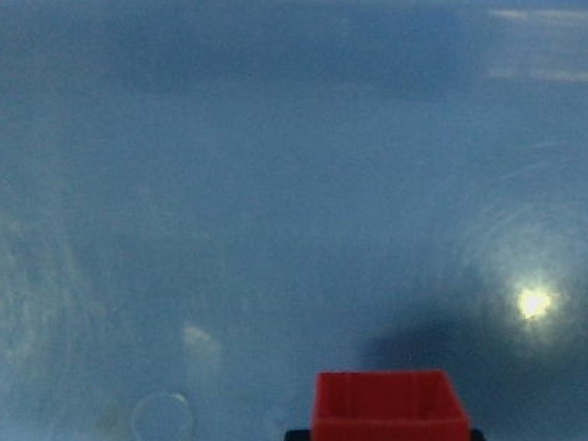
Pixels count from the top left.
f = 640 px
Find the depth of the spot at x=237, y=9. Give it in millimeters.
~160 millimeters
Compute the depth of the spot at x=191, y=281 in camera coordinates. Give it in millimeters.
~166 millimeters
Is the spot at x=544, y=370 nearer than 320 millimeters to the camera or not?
Yes
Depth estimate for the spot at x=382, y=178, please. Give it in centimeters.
~16.2 centimeters
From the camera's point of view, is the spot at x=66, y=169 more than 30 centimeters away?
No
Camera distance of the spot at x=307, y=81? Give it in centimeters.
~16.1 centimeters
